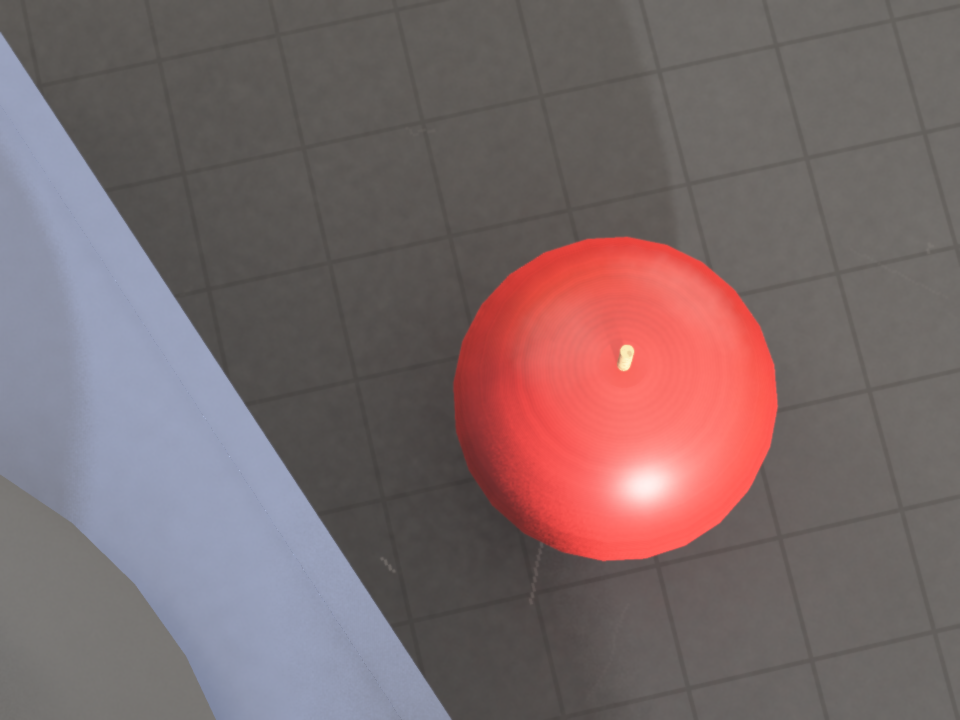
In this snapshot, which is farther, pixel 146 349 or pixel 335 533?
pixel 335 533

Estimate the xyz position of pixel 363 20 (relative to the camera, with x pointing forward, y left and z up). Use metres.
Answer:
(0.591, 0.025, 0.072)

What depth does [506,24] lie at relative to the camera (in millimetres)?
591

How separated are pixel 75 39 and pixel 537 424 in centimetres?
14.5

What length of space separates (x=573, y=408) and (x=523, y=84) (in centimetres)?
10.1

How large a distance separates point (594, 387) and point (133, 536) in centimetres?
12.8

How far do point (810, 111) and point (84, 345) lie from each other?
0.721 ft

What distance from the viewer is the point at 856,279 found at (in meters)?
0.579

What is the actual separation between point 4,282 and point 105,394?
23 millimetres

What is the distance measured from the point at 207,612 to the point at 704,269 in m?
0.161

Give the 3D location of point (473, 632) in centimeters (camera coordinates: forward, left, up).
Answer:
(56.1, 0.1, -5.5)

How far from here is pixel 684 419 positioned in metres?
0.515

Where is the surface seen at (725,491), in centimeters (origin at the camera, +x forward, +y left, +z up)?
(52.6, -4.7, -2.5)

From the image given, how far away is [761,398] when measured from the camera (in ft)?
1.729

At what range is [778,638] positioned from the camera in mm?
561

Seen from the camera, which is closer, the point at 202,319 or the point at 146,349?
the point at 146,349

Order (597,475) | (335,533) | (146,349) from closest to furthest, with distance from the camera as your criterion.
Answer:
(146,349)
(597,475)
(335,533)

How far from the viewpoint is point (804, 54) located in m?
0.590

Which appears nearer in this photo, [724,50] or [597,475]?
[597,475]

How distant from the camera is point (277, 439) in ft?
1.868

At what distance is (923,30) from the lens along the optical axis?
23.30 inches

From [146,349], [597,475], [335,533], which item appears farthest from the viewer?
[335,533]

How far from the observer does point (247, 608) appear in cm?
40.8
